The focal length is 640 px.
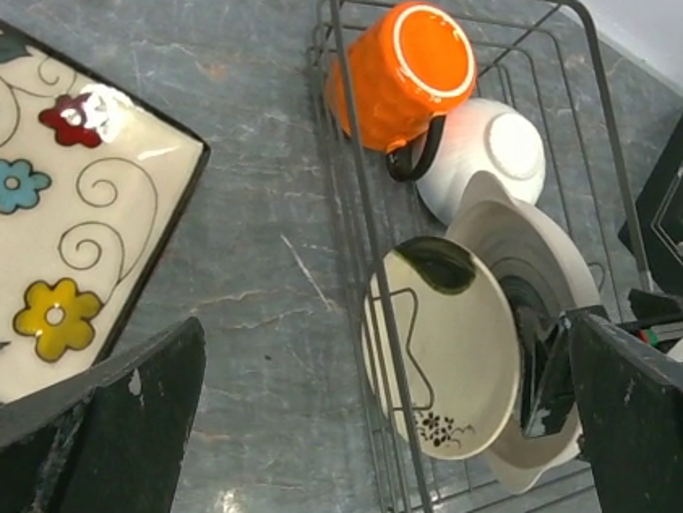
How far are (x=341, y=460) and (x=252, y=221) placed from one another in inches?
7.35

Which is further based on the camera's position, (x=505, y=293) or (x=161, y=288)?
(x=161, y=288)

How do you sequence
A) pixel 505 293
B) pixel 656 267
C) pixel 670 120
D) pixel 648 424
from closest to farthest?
pixel 648 424 → pixel 505 293 → pixel 656 267 → pixel 670 120

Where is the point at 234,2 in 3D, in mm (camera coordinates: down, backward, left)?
(-201, -509, 84)

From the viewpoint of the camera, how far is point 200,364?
0.15 m

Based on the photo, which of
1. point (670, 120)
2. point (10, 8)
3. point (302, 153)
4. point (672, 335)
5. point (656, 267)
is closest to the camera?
point (672, 335)

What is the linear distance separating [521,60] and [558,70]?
0.05 meters

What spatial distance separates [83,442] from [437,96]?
1.251 ft

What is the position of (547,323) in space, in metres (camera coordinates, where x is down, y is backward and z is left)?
(0.035, -0.325, -0.108)

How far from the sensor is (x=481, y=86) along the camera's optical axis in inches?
23.91

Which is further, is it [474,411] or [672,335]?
[474,411]

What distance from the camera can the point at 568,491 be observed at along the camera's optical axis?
1.809ft

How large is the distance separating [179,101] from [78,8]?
90 millimetres

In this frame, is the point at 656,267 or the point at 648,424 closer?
the point at 648,424

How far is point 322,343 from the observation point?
48.0cm

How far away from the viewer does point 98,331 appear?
40.1 centimetres

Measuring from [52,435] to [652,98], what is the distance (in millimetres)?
791

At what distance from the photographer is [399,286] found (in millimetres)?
466

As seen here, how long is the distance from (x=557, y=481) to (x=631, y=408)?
493 mm

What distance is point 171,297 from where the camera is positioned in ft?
1.44

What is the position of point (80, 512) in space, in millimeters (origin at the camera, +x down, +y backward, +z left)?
(37, -94, 37)

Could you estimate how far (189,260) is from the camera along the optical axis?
0.45 m

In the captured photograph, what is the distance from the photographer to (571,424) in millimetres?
332
